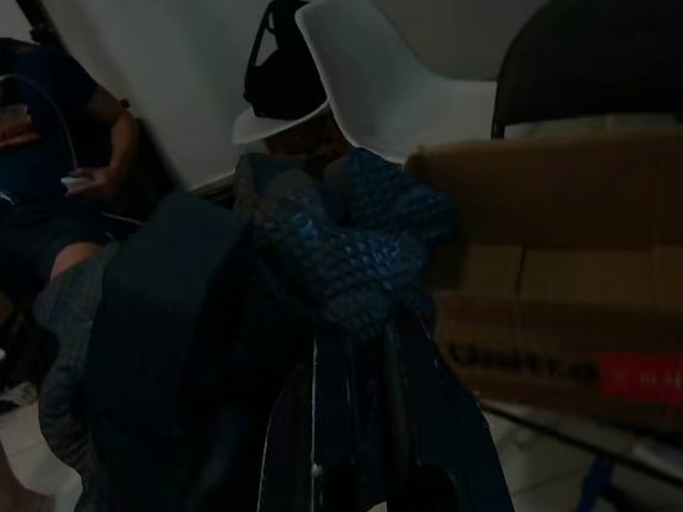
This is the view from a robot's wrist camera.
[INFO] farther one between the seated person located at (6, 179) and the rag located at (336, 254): the seated person
